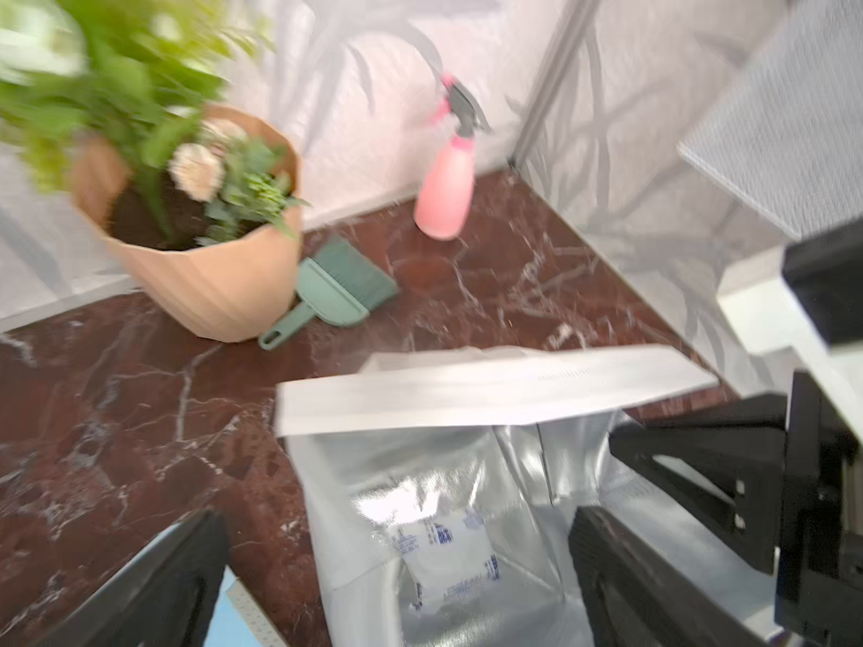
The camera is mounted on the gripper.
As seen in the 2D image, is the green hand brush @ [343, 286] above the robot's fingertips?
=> yes
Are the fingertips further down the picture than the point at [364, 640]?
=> no
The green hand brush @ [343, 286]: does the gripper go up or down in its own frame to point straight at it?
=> down
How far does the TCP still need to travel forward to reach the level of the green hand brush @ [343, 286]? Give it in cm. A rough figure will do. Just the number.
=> 42
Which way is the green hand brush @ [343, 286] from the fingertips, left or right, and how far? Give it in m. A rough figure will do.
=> left: 0.08
